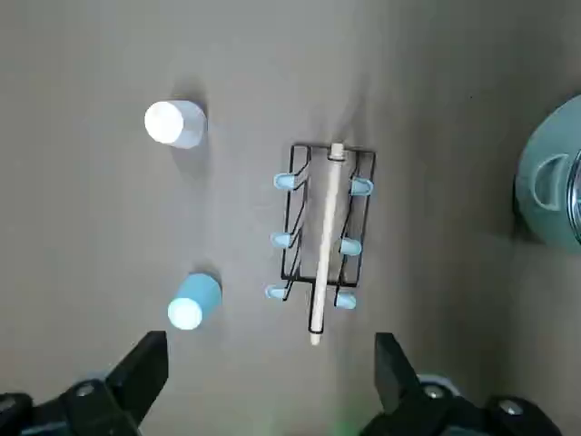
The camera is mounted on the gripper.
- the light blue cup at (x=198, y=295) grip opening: 6.6cm
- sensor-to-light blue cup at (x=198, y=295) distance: 55.4cm
